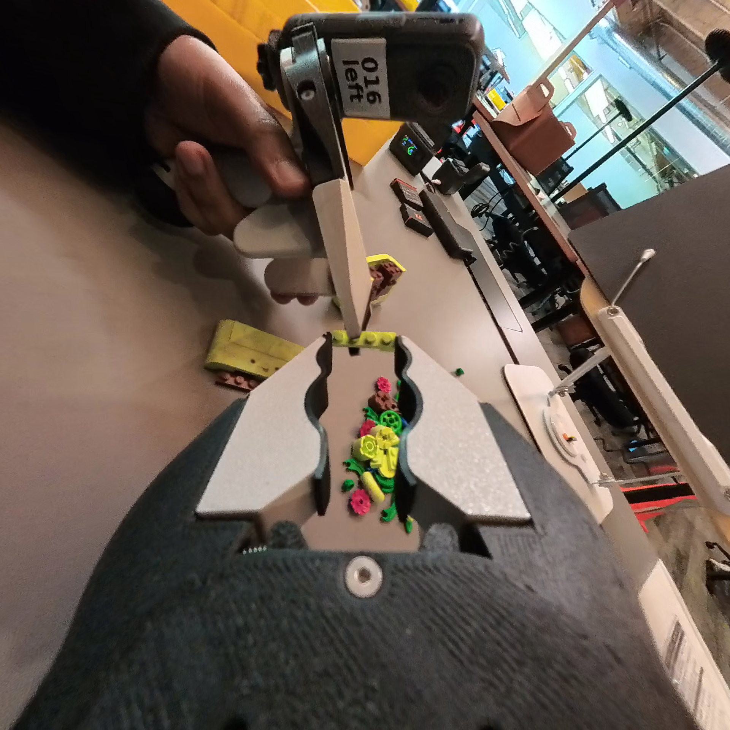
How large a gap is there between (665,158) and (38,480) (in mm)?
7362

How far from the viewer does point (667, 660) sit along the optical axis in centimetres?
34.3

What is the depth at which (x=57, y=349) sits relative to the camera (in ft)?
0.457

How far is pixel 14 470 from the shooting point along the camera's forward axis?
0.115 meters

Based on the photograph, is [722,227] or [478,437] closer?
[478,437]

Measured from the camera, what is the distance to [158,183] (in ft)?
0.596

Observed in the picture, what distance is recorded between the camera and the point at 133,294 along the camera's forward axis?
0.560 ft

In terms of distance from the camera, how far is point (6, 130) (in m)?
0.168

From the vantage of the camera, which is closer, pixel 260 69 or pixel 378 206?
pixel 260 69

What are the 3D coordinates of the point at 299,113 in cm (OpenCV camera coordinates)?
(-2.8, -10.7, 13.1)

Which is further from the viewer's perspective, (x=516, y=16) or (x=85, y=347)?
(x=516, y=16)

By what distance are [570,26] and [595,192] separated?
514.4cm

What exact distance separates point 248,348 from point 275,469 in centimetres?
13.2

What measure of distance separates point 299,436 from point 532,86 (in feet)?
8.448

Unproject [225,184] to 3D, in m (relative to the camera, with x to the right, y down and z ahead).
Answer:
(-0.076, -0.098, 0.166)

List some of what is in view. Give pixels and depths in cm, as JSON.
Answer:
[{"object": "lime-yellow studded plate", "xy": [375, 340], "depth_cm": 15.0}, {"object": "lime-and-brown slab", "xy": [249, 351], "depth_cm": 18.8}, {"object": "grey table", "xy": [99, 296], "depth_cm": 15.9}]

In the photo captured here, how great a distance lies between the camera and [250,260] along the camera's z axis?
0.775ft

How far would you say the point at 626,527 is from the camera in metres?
0.449
